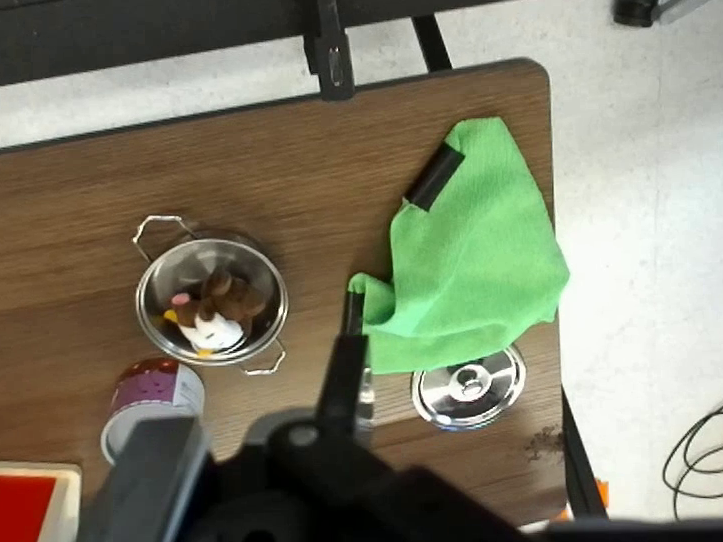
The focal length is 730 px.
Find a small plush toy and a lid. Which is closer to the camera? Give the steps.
Small plush toy: at (215, 319), depth ≈ 47.9 cm
Lid: at (464, 394), depth ≈ 60.7 cm
Compare the depths: 47.9 < 60.7
Closer to the camera: small plush toy
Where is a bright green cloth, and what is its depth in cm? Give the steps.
Position in the image: (477, 261)
Edges: (350, 281), (547, 213)
Span in pixels = √((547 − 350)² + (281 − 213)²) = 208 px
Physical span ≈ 15.0 cm
Distance = focal length × physical span / span in pixels = 730 × 15.0 / 208 = 52.6 cm
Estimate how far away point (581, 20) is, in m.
1.240
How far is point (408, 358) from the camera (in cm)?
55.5
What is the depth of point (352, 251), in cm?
53.4
